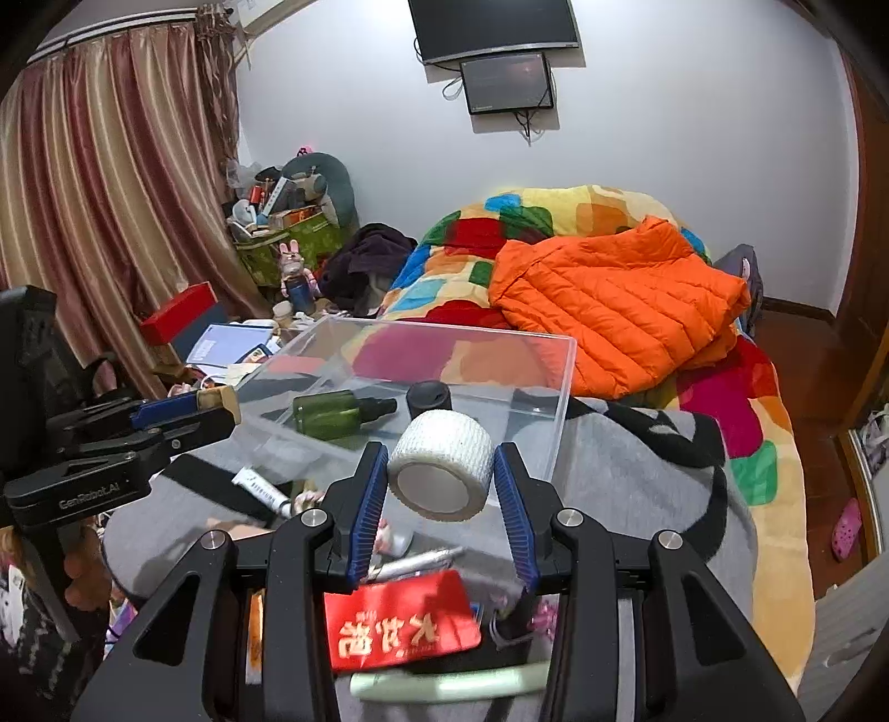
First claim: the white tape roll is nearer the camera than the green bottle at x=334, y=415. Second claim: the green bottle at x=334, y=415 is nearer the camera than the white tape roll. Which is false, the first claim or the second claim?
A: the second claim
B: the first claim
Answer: A
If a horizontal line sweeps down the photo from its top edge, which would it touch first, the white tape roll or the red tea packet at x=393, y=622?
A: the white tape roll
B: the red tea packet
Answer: A
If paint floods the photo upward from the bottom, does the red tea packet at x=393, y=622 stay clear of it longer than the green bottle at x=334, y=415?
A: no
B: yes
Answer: A
